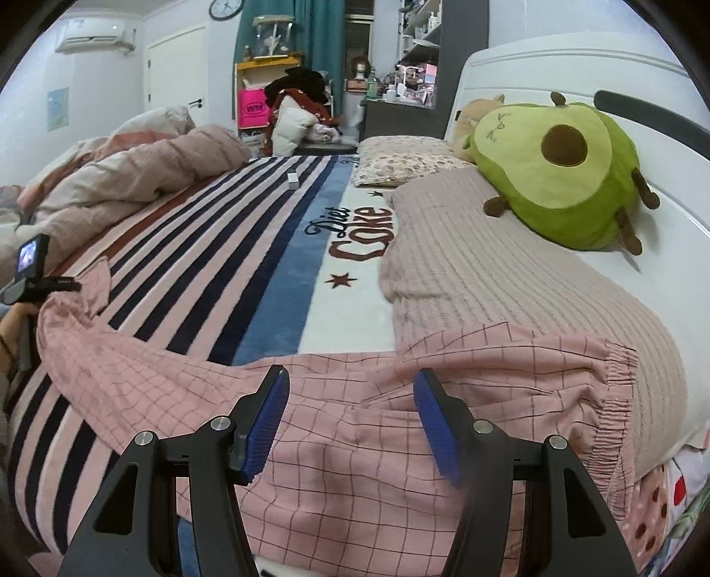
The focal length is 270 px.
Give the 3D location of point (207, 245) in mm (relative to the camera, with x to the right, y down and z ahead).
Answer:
(-265, -107, 459)

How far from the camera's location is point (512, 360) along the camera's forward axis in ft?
0.386

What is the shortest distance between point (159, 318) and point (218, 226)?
286mm

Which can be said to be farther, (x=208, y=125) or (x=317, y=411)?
(x=208, y=125)

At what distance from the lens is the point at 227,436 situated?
70 mm

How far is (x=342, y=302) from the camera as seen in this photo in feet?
1.116

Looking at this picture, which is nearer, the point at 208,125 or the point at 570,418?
the point at 570,418

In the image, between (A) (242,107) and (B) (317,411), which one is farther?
(A) (242,107)

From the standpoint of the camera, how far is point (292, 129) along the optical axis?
1.529m

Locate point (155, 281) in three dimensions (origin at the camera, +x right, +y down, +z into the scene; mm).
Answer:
(-318, -34, 368)

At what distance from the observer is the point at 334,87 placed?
2030mm

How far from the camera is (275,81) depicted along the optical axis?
1.523 metres

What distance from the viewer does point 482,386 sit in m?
0.127

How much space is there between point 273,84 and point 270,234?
1913 mm

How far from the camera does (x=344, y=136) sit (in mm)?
1709

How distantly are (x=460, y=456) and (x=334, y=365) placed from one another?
170 mm

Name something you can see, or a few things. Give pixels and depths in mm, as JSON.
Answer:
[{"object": "pink checked pants", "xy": [337, 417], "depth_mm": 161}, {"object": "small white box", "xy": [292, 179], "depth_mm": 725}, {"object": "floral pillow", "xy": [408, 164], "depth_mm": 690}, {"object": "green avocado plush", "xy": [559, 168], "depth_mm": 287}]

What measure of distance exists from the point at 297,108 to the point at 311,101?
12.8cm
